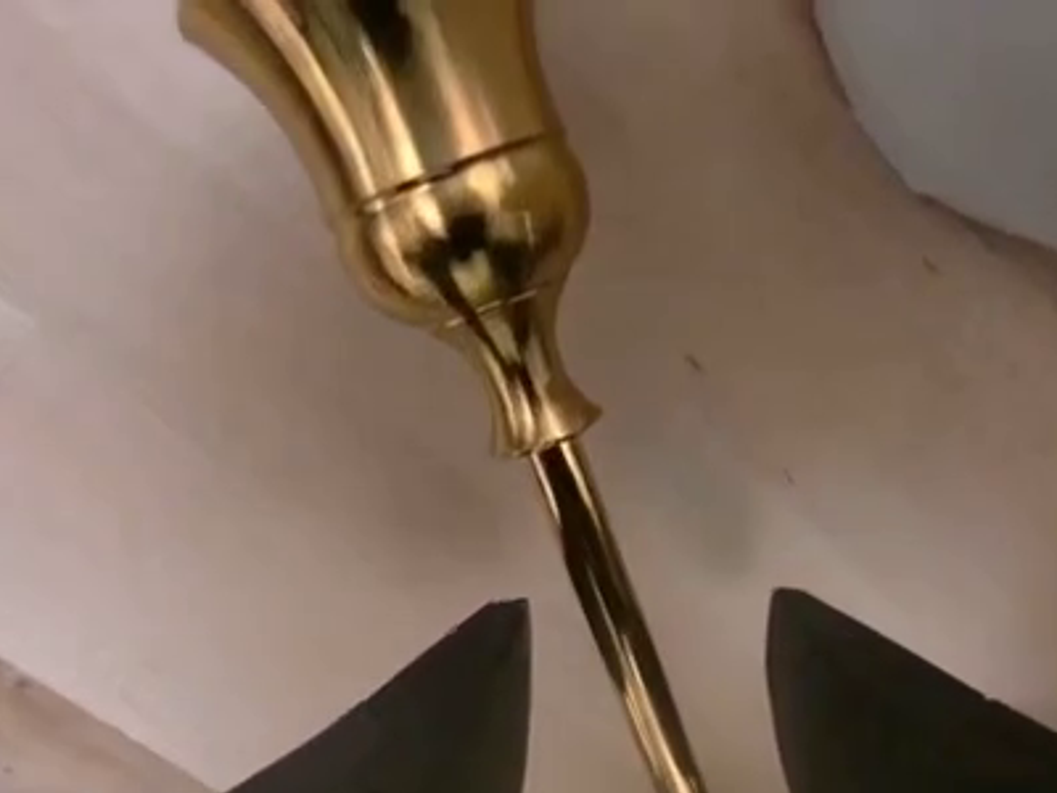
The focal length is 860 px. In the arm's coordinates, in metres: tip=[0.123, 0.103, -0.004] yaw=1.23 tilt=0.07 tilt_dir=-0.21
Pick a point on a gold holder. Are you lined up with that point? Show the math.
Gold holder: at (492, 315)
Where the gripper would land: (659, 627)
Gap right in the picture ≈ -0.019 m
Gap up in the picture ≈ 0.043 m
Picture right, in the arm's axes = (cos(yaw), sin(yaw)) = (cos(1.23), sin(1.23)) = (0.334, 0.942)
Picture up, in the arm's axes = (-sin(yaw), cos(yaw)) = (-0.942, 0.334)
Move = gap right * picture right + gap up * picture up = -0.019 * (0.334, 0.942) + 0.043 * (-0.942, 0.334) = (-0.047, -0.004) m
New position = tip + move = (0.123, 0.103) + (-0.047, -0.004) = (0.076, 0.099) m
Distance to move = sqrt((-0.047)^2 + (-0.004)^2) = 0.047 m
Lined up (within 0.02 m)? 0.047 >= 0.02, so no
